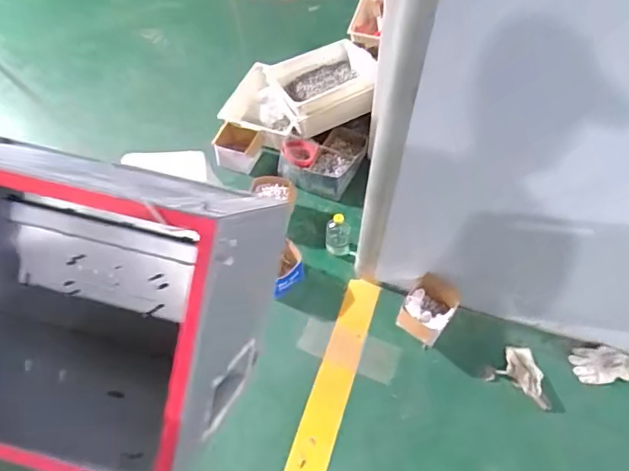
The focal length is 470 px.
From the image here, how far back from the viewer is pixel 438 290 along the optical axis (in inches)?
55.54

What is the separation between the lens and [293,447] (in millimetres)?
1240

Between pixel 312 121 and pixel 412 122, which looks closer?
pixel 412 122

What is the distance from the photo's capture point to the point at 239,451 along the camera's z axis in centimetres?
121.2

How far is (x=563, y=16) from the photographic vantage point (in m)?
0.84

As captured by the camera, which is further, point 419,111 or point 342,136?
point 342,136

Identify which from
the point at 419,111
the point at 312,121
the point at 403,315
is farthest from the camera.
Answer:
the point at 312,121

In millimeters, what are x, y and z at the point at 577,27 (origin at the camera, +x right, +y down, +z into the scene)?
(491, -389, 859)

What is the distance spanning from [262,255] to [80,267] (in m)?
0.34

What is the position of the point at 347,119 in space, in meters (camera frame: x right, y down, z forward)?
(0.123, -0.425, 1.730)

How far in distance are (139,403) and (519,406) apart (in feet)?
3.58

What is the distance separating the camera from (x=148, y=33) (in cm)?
223.9

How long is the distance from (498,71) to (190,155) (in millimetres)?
1053

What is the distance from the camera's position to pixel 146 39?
219.4 cm

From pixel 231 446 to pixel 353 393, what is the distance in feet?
1.19

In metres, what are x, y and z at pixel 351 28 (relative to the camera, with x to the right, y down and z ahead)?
(0.171, -0.943, 2.140)

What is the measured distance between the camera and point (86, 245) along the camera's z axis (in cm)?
80.4

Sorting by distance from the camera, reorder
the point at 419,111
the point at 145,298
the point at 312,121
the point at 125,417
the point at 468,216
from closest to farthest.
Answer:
the point at 125,417, the point at 145,298, the point at 419,111, the point at 468,216, the point at 312,121

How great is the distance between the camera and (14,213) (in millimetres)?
805

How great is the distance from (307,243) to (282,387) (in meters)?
0.50

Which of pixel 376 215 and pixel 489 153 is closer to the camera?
pixel 489 153

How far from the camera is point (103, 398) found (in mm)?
658

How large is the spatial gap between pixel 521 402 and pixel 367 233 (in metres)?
0.65
